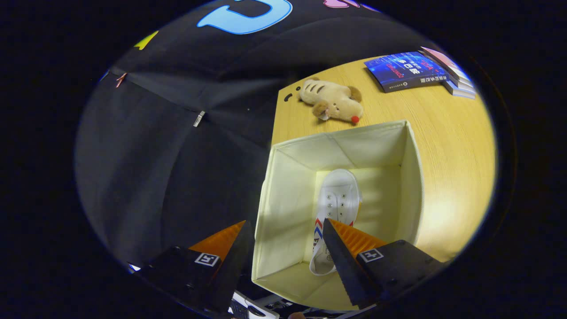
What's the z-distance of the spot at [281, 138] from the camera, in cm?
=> ~52.6 cm
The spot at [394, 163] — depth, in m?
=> ~0.228 m
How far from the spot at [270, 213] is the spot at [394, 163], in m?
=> ~0.254 m
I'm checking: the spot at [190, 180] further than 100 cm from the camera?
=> no
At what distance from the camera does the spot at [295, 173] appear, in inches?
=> ~10.8 in
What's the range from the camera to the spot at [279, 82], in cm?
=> ~62.5 cm
